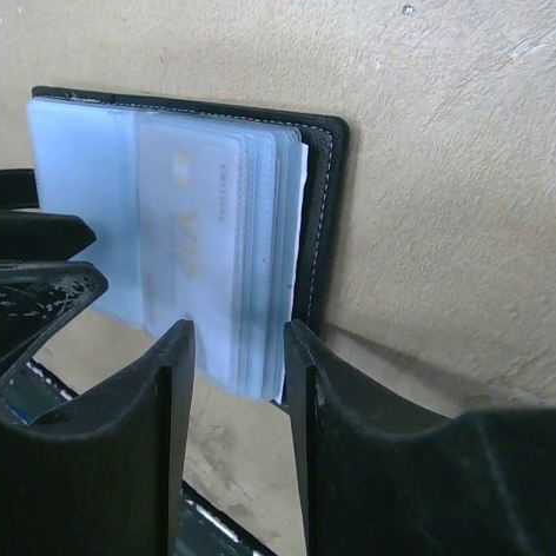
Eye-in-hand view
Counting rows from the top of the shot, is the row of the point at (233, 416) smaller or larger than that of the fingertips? Larger.
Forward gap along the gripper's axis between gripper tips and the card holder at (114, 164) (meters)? About 0.070 meters.
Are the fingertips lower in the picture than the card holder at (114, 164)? Yes.
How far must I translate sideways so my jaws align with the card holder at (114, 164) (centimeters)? Left: 4.9 centimeters.
